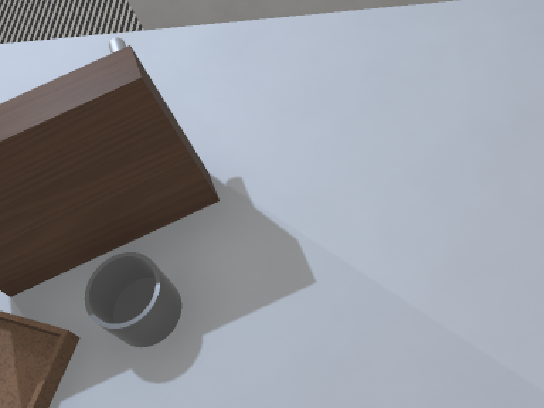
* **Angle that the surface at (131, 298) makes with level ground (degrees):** 0
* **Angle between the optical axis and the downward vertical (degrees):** 31
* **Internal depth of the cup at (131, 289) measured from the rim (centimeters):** 3
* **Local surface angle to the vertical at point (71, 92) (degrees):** 90
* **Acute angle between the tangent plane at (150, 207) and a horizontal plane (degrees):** 90
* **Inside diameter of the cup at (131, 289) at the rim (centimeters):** 4
